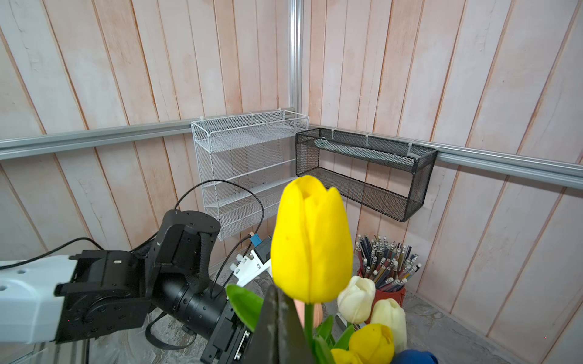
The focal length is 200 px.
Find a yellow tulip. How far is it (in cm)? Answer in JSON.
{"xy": [371, 345], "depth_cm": 17.7}
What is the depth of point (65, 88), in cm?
41.6
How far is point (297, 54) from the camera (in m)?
0.688
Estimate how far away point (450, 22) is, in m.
0.399
